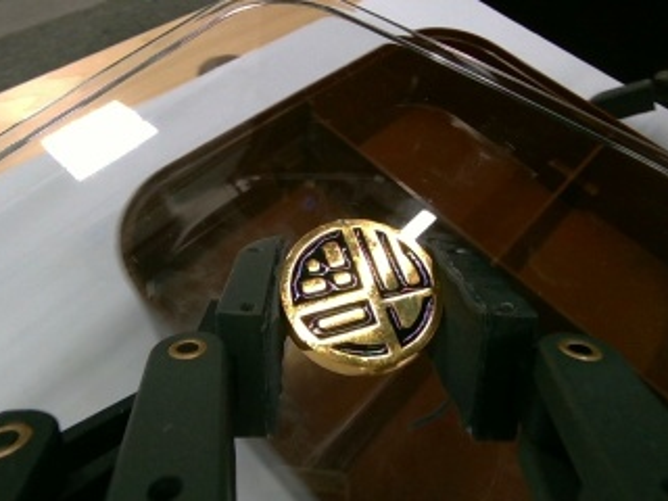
Verify: the point at x=78, y=21 has smaller depth from the camera than the point at x=120, y=172. Return a boolean.
False
Is the point at x=512, y=136 or the point at x=324, y=205 the nearer one?
The point at x=324, y=205.
Which lies at a shorter distance from the camera: the point at x=391, y=78 or the point at x=314, y=330?
The point at x=314, y=330.
Looking at this photo, what's the depth of the point at x=612, y=372?
0.065 m.
